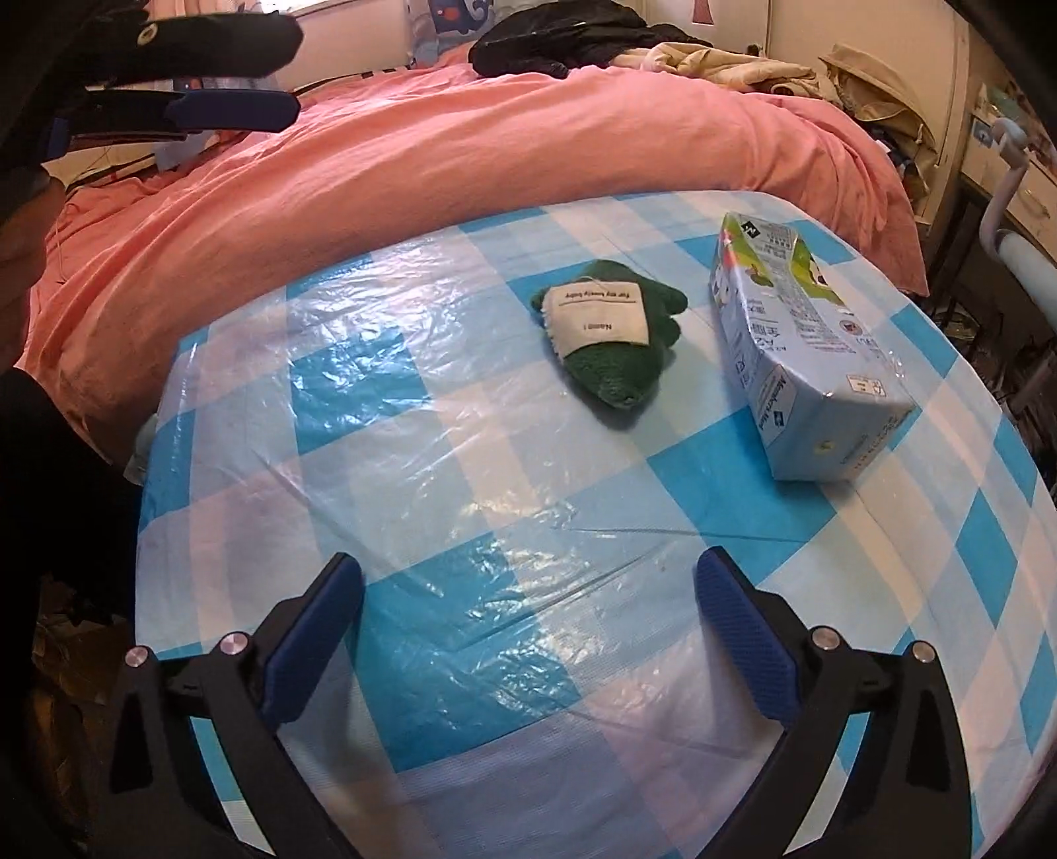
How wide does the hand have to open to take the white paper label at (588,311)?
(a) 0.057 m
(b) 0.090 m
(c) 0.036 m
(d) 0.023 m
c
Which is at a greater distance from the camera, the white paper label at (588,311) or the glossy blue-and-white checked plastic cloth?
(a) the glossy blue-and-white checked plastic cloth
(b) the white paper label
b
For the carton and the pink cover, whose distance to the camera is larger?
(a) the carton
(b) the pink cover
b
